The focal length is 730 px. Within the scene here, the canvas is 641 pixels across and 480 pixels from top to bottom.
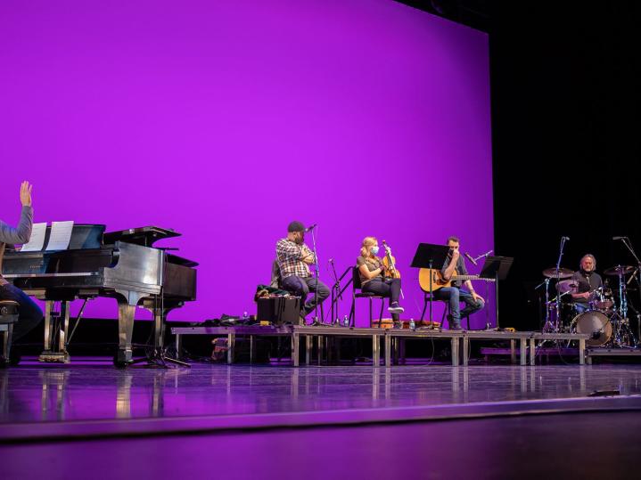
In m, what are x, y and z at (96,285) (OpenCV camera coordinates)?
(-1.31, 0.27, 4.25)

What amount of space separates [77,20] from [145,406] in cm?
573

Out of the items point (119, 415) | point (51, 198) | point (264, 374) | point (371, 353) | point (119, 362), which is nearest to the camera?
point (119, 415)

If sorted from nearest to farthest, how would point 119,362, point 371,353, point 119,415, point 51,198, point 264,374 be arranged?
point 119,415
point 264,374
point 119,362
point 51,198
point 371,353

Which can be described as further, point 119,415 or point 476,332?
point 476,332

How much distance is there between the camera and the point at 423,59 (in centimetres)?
902

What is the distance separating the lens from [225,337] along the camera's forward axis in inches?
272

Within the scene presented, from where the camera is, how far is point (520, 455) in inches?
45.5

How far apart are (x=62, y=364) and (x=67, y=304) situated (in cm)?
73

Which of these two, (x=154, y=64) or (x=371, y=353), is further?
(x=371, y=353)

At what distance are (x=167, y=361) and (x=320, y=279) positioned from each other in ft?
8.92

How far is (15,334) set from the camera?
4320mm

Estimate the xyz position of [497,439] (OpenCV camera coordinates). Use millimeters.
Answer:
(312, 353, 1304)

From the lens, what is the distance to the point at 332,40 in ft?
26.8

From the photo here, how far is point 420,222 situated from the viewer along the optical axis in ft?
28.7

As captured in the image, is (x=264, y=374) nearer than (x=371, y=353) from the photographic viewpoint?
Yes

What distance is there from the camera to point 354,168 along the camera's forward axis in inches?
325

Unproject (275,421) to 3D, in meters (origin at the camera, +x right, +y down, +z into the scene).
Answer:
(-0.08, 0.33, 1.33)

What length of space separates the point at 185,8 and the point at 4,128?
217 cm

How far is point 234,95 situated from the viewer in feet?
24.1

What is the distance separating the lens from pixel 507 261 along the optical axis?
7063 mm

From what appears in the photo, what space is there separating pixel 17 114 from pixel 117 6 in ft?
4.68

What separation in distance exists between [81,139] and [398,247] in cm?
381
